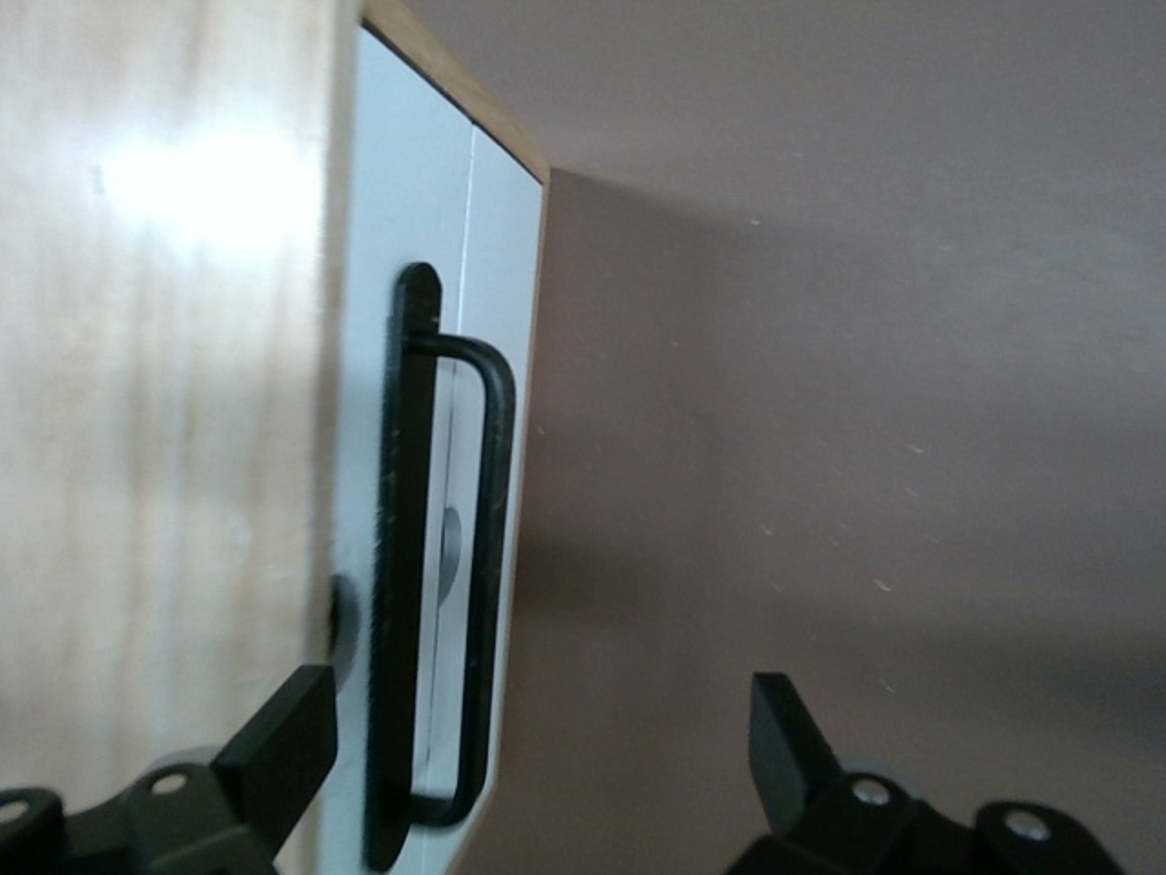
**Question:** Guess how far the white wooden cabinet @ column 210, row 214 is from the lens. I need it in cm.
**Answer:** 16.7 cm, roughly.

